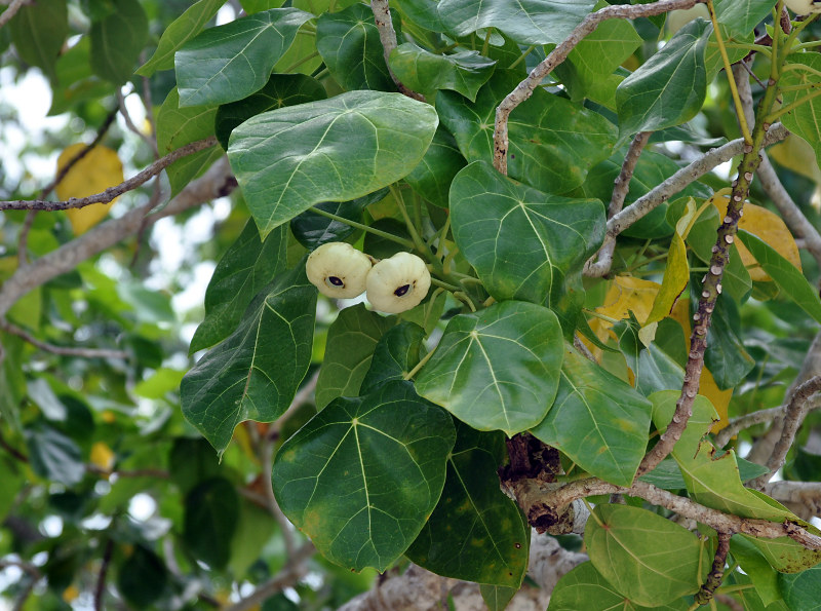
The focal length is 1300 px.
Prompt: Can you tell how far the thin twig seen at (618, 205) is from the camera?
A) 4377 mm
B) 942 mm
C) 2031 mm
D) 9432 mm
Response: B) 942 mm

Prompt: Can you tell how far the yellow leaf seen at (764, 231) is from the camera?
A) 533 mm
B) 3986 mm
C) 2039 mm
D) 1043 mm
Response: D) 1043 mm

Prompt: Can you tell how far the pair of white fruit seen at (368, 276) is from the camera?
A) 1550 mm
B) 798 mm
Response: B) 798 mm

